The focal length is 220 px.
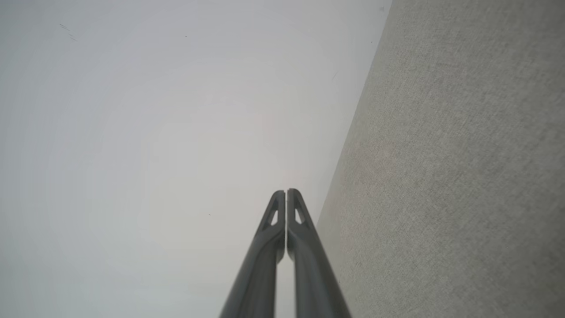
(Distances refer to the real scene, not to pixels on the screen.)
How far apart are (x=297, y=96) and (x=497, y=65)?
0.45m

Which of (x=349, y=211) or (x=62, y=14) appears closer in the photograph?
(x=349, y=211)

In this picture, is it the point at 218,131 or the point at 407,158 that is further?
the point at 218,131

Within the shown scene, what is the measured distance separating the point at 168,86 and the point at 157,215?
44.1 cm

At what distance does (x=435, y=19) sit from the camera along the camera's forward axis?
0.20 meters

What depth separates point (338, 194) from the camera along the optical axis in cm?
39.3

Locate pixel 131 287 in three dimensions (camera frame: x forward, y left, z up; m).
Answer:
(0.845, 0.595, -0.517)

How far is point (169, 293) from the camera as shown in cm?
87.5

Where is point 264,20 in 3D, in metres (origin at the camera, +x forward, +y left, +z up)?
(0.478, 0.037, 0.303)

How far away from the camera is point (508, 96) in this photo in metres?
0.13

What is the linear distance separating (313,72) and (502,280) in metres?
0.50

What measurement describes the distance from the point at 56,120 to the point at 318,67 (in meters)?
0.71

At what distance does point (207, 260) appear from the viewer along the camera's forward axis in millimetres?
844

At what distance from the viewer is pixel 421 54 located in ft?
0.71

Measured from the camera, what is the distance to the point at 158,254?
2.704ft

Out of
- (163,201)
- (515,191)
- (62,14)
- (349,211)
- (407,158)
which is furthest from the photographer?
(163,201)

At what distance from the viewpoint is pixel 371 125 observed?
0.981ft

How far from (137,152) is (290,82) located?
18.82 inches

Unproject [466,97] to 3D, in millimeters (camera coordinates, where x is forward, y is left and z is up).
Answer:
(158, -138, 45)

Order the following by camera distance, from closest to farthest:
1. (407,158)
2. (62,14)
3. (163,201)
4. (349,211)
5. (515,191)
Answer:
(515,191)
(407,158)
(349,211)
(62,14)
(163,201)

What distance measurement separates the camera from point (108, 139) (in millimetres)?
603

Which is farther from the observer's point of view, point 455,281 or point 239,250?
point 239,250

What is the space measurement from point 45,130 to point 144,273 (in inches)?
23.76
